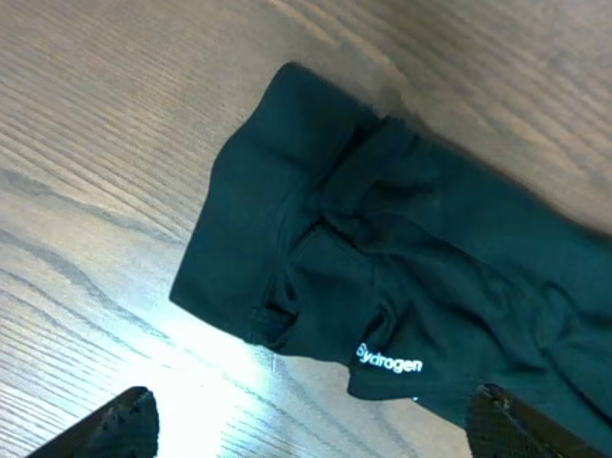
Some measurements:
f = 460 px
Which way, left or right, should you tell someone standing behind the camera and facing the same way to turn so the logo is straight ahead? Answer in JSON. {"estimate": "right"}
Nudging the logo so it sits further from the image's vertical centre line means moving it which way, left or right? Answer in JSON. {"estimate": "right"}
